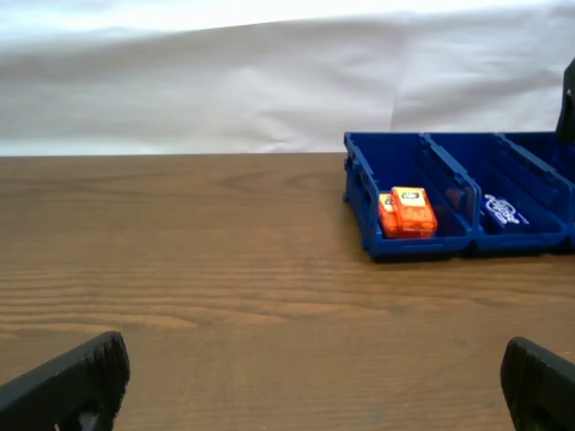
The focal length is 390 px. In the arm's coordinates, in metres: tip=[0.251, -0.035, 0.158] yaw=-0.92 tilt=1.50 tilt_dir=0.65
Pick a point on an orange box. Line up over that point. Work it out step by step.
Orange box: at (417, 222)
Spot straight below the gripper: below the picture
Offset right in the picture: about 0.097 m
Offset up in the picture: about 0.266 m
Picture right, in the arm's axes = (cos(yaw), sin(yaw)) = (cos(-0.92), sin(-0.92)) = (0.606, -0.796)
Picture up, in the arm's axes = (-sin(yaw), cos(yaw)) = (0.796, 0.606)
Move = offset right * picture right + offset up * picture up = 0.097 * (0.606, -0.796) + 0.266 * (0.796, 0.606) = (0.271, 0.084) m
Goal = tip + move = (0.251, -0.035) + (0.271, 0.084) = (0.522, 0.049) m
Distance to move = sqrt(0.271^2 + 0.084^2) = 0.284 m
Lined up to begin with (within 0.02 m)? 0.284 >= 0.02, so no
